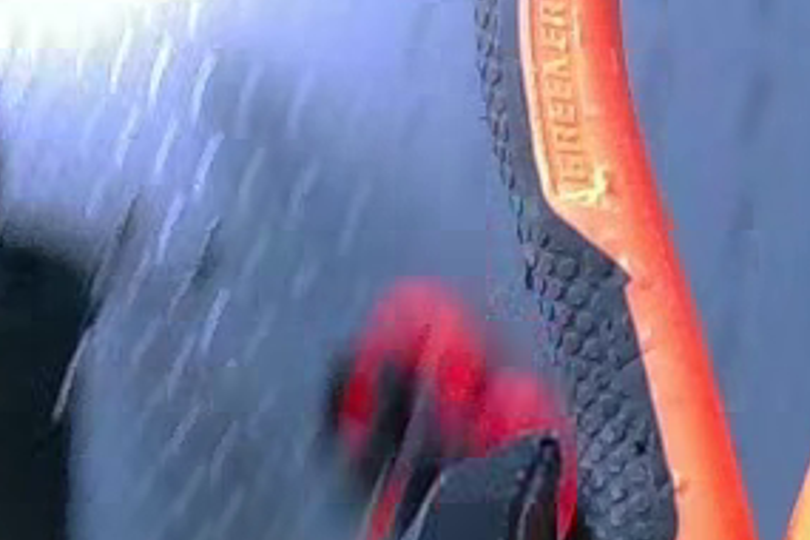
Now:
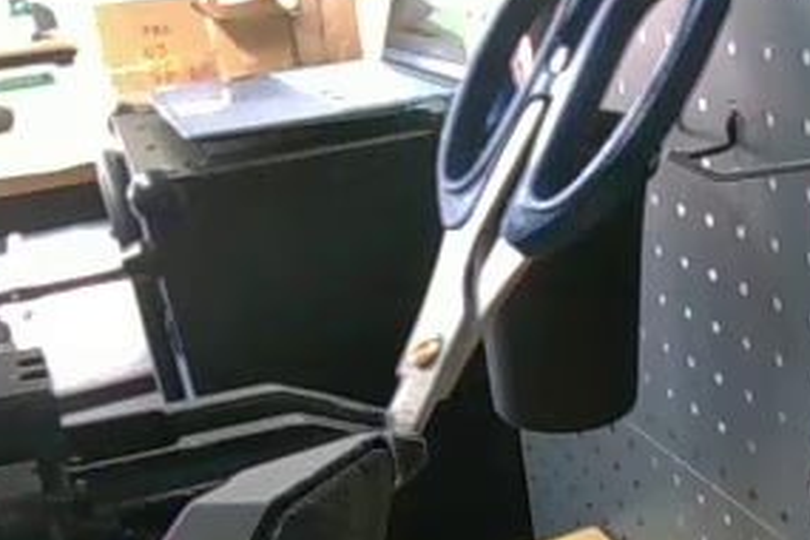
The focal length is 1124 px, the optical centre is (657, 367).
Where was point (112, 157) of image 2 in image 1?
out of view
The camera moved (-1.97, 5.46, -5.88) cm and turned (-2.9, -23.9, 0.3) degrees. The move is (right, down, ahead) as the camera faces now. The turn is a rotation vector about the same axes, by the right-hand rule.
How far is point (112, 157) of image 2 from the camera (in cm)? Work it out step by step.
Same point in image 1: out of view, so can't triangulate
Depth ≈ 94.4 cm
